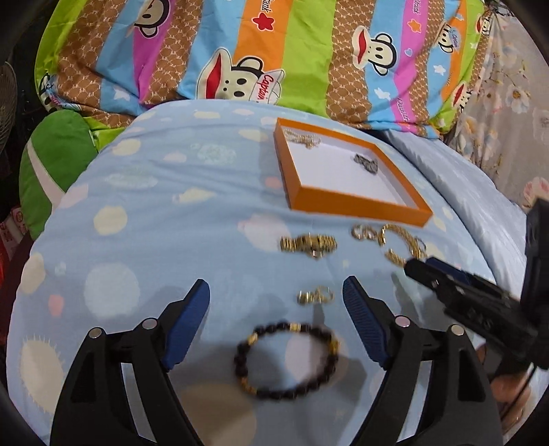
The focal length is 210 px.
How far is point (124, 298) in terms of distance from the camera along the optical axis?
0.11m

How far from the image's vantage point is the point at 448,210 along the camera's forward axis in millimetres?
339

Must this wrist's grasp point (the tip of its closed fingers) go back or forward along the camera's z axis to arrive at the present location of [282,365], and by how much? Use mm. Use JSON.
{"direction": "back", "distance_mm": 19}

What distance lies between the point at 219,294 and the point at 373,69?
77.0cm

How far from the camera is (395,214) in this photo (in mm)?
224

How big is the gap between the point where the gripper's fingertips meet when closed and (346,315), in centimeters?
6.9

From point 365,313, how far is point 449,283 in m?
0.09

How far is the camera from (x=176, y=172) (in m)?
0.21

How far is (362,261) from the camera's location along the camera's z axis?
0.19m

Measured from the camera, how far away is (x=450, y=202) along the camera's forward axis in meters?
0.36

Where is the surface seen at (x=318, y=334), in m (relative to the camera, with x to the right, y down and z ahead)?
(0.030, 0.076, 0.128)

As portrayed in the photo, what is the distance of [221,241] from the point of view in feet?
0.55

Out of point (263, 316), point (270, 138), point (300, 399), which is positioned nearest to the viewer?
point (300, 399)

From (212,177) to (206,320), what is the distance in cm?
15.2

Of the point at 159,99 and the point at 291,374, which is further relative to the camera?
the point at 159,99

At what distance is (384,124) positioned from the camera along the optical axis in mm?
537

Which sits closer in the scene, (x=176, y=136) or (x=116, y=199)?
(x=116, y=199)

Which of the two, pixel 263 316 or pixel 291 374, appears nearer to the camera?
pixel 291 374

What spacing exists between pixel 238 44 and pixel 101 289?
0.56 m

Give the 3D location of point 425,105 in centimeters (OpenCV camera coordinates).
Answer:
(62.5, -48.8, 60.3)

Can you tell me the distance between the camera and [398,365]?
4.9 centimetres

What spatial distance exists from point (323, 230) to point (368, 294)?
7.7 cm

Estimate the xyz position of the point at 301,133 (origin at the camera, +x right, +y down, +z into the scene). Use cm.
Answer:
(4.8, -15.7, 34.6)

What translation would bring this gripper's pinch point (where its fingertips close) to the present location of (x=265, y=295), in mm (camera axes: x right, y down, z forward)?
(-6, 17, 14)

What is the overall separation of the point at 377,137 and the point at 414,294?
546mm

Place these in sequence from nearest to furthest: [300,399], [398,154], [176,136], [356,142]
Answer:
[300,399], [176,136], [356,142], [398,154]

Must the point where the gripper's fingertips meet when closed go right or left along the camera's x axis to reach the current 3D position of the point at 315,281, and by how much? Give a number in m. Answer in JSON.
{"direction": "right", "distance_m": 0.033}
